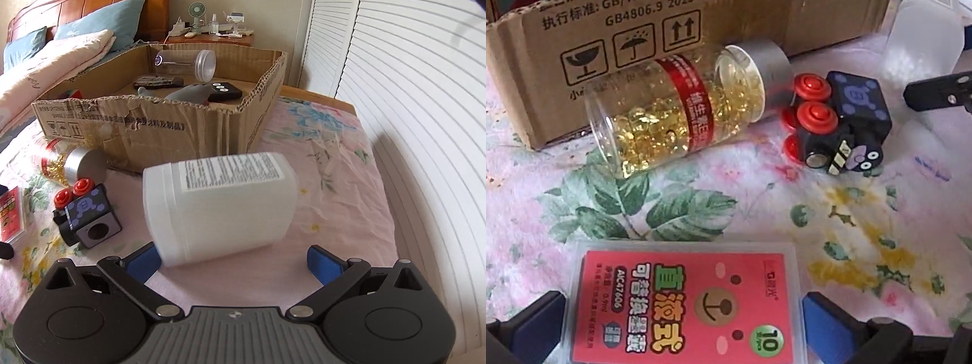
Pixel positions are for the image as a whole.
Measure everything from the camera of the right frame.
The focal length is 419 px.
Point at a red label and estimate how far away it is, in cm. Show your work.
Location: (684, 310)
Edges: (577, 307), (790, 312)
Size in the image = √((790 − 577)² + (312 − 307)²) = 213 px
Real size ≈ 8.0 cm
Distance from the camera = focal length × real size ÷ size in the image = 419 × 8.0 ÷ 213 = 15.7 cm
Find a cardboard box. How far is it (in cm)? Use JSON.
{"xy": [634, 13], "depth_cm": 16.4}
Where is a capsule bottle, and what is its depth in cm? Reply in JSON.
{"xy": [684, 109], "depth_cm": 16.6}
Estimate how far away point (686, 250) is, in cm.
16.4
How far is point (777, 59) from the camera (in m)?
0.18
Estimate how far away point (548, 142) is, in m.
0.20
